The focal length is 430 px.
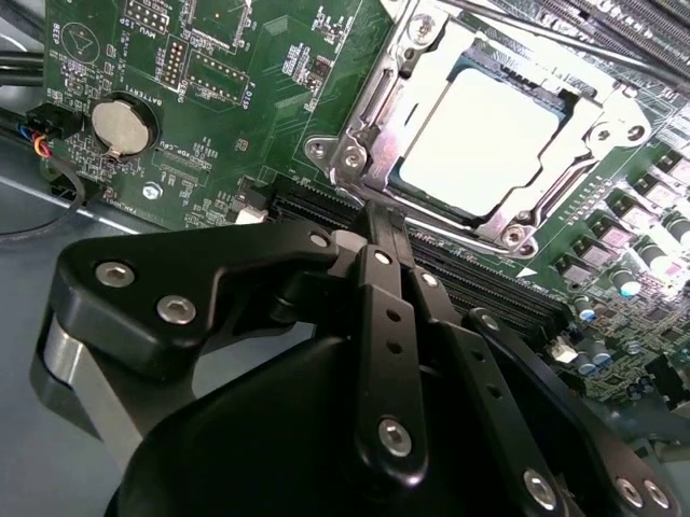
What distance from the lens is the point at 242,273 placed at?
0.090 metres

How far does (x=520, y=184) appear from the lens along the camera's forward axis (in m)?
0.151

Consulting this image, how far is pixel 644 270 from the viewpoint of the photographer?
17.7 cm

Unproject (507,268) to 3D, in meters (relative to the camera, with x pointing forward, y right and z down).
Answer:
(0.182, 0.070, 0.005)

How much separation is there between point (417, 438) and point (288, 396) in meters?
0.022

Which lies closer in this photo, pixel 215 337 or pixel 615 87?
pixel 215 337

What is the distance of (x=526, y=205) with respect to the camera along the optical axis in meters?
0.156

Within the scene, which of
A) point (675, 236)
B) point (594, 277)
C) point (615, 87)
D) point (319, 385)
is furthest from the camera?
point (594, 277)

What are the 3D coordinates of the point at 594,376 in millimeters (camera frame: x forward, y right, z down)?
(220, 130, 63)

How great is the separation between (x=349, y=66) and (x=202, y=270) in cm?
9.0

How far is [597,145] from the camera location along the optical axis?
14.2 centimetres

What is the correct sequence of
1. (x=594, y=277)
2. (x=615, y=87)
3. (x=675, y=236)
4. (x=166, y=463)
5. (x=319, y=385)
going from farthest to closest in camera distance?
(x=594, y=277)
(x=675, y=236)
(x=615, y=87)
(x=319, y=385)
(x=166, y=463)

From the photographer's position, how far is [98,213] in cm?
17.3

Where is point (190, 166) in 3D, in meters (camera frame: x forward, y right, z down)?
(0.163, -0.059, -0.034)

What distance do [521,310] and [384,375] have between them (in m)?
0.138

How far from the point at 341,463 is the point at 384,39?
0.397 ft

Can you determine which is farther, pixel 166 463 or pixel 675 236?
pixel 675 236

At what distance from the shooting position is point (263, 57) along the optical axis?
0.138m

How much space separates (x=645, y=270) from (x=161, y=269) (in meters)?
0.189

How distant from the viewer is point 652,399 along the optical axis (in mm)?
213

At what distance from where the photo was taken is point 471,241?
0.170 meters

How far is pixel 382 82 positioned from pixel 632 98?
81 millimetres

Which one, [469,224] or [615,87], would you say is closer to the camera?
[615,87]
